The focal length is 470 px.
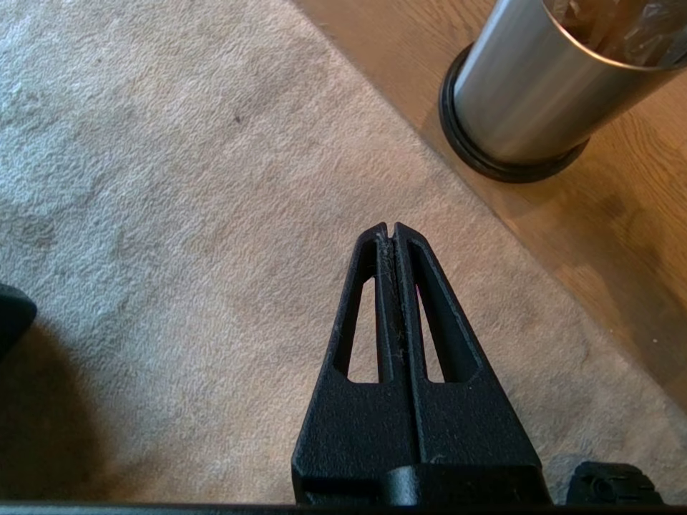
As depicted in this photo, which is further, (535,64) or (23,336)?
(23,336)

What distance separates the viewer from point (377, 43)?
0.719 m

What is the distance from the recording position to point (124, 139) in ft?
2.281

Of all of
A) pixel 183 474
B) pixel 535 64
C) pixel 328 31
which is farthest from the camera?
pixel 328 31

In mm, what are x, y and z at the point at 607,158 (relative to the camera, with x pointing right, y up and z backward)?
(397, 149, -698)

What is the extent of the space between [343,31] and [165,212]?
384 mm

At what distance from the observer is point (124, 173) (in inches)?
27.12

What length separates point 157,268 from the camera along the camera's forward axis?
2.205ft

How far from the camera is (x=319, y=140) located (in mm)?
697

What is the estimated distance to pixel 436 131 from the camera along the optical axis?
70.3 centimetres

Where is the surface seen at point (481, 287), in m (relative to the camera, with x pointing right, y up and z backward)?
(0.200, -0.045, -0.673)

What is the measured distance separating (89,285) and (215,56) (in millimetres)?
384

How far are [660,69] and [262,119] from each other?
1.632ft

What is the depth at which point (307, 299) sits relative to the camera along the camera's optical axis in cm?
66.9

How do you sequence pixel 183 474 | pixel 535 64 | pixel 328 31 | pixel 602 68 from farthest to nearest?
pixel 328 31 → pixel 183 474 → pixel 535 64 → pixel 602 68

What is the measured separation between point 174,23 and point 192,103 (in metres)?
0.132

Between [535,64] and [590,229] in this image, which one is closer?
[535,64]

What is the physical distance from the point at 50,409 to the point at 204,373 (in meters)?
0.219

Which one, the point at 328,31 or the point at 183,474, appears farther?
the point at 328,31

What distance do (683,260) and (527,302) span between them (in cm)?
24.4

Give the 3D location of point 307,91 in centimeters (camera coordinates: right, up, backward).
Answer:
(-5.4, 24.8, -70.6)

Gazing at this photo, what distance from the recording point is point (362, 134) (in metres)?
0.698

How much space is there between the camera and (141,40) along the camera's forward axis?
71.4cm
